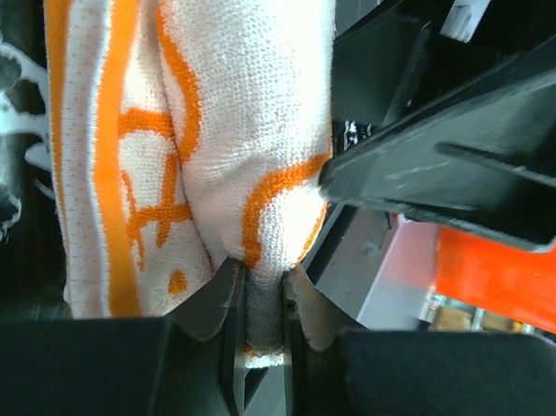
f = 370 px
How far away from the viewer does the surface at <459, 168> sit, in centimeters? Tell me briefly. The depth is 11.5 cm.
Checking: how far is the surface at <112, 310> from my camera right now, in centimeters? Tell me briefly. Estimated at 11.2 cm.
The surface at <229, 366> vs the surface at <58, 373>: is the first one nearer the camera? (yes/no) No.
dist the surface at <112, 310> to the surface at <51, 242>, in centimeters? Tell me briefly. Estimated: 2.9 cm.
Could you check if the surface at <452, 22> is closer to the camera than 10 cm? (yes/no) No.
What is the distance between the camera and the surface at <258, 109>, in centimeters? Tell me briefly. 10.2 cm, roughly.
